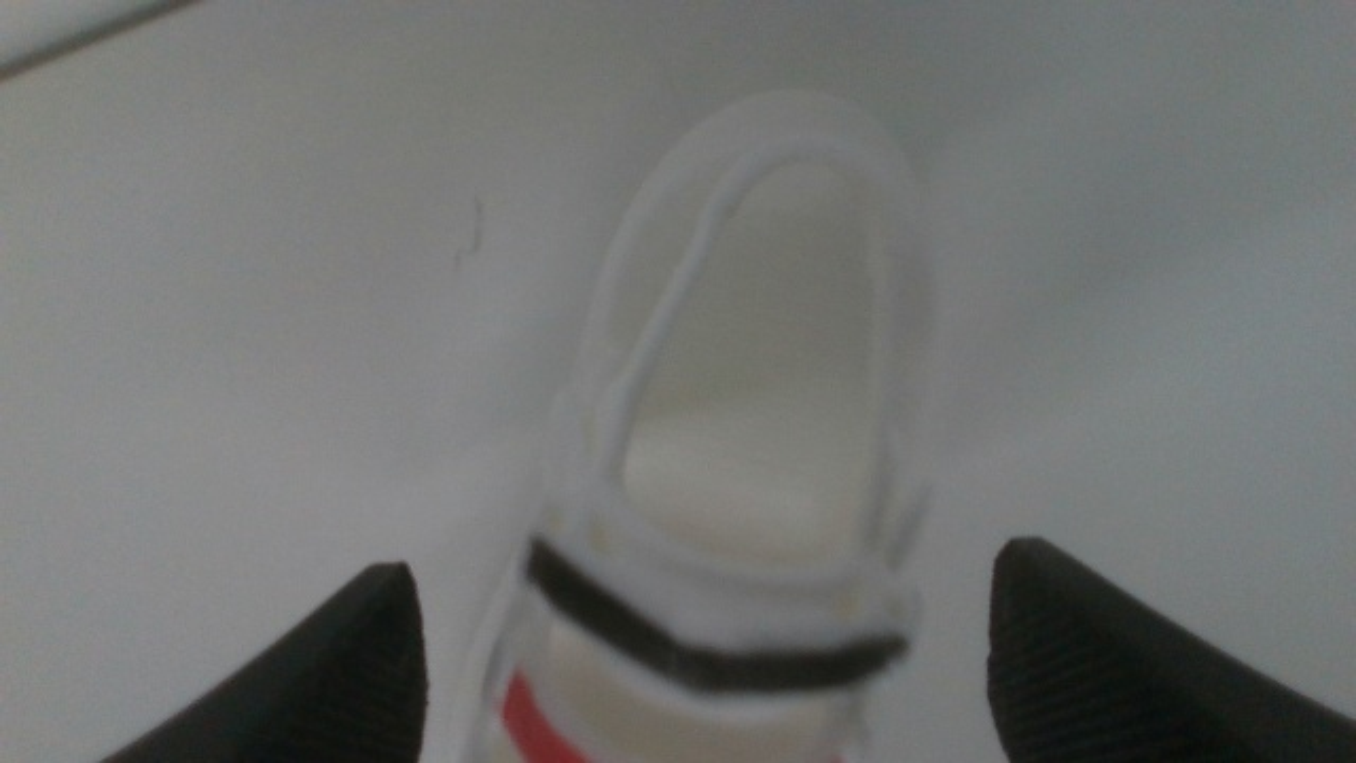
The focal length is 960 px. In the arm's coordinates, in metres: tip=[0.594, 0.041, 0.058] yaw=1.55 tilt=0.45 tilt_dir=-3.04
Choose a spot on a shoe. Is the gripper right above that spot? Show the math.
Shoe: at (740, 467)
Where the gripper would land: (718, 616)
Offset right in the image ≈ 0.003 m
Offset up in the image ≈ 0.018 m
Image right, in the arm's axes = (cos(yaw), sin(yaw)) = (cos(1.55), sin(1.55)) = (0.021, 1.000)
Image up, in the arm's axes = (-sin(yaw), cos(yaw)) = (-1.000, 0.021)
Move = offset right × image right + offset up × image up = 0.003 × (0.021, 1.000) + 0.018 × (-1.000, 0.021) = (-0.018, 0.003) m
New position = tip + move = (0.594, 0.041) + (-0.018, 0.003) = (0.576, 0.044) m
Length of the move = √((-0.018)² + 0.003²) = 0.018 m
Lined up (within 0.02 m)? 0.018 < 0.02, so yes
